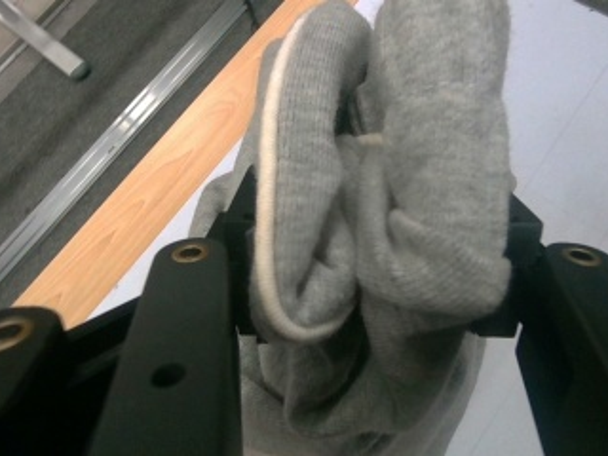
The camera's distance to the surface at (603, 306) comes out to six centimetres.
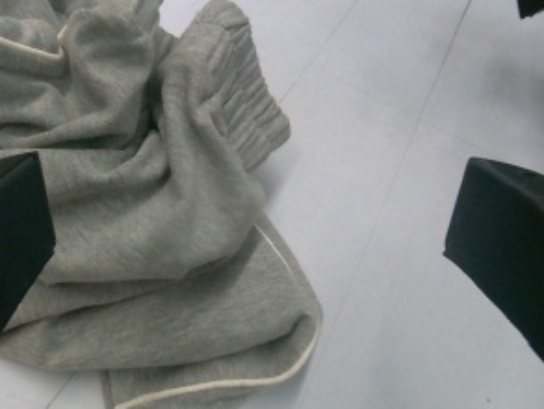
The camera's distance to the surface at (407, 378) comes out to twenty centimetres.
